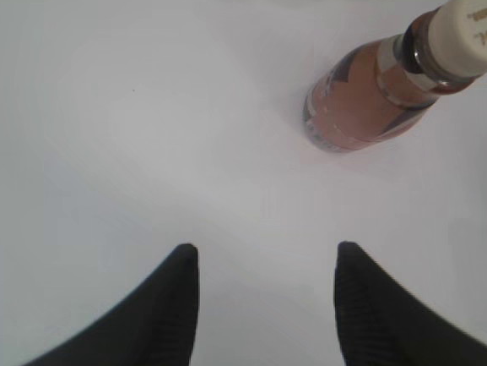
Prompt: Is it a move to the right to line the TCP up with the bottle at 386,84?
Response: yep

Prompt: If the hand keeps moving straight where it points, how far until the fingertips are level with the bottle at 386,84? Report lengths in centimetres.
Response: Approx. 9.7 centimetres.

